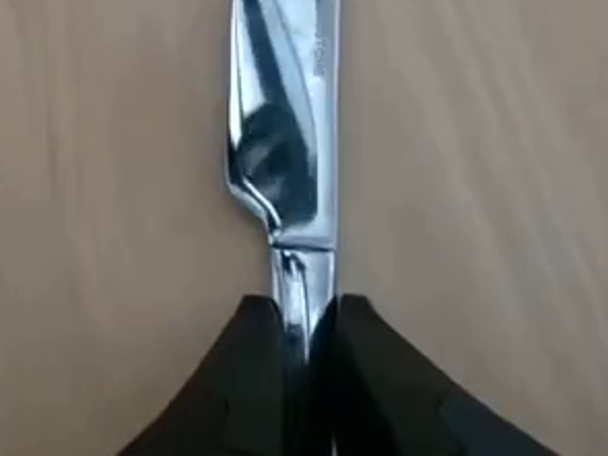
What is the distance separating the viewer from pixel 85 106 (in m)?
0.111

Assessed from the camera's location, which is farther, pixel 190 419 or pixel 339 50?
pixel 339 50

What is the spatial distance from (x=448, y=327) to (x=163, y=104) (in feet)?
0.195

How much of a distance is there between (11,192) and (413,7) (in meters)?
0.077

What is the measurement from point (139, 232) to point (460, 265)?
2.07 inches

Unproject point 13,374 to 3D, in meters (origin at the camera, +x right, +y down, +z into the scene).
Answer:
(-0.046, 0.023, 0.101)

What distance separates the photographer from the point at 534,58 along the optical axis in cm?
12.0

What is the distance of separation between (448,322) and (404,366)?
2.8 cm

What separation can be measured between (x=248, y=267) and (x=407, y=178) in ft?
0.100

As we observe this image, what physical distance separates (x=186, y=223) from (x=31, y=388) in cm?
3.6

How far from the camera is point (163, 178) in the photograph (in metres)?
0.110

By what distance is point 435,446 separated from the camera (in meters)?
0.064

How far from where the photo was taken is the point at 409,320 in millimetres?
108

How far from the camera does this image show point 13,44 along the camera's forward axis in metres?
0.112

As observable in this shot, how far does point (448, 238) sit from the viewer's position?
4.40 inches

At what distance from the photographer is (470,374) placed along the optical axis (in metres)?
0.108

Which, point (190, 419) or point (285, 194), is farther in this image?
point (285, 194)

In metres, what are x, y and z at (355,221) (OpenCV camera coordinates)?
(0.008, -0.001, 0.111)

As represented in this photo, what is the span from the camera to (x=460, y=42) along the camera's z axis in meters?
0.119

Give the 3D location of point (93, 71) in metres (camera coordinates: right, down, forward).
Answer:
(-0.037, -0.027, 0.112)
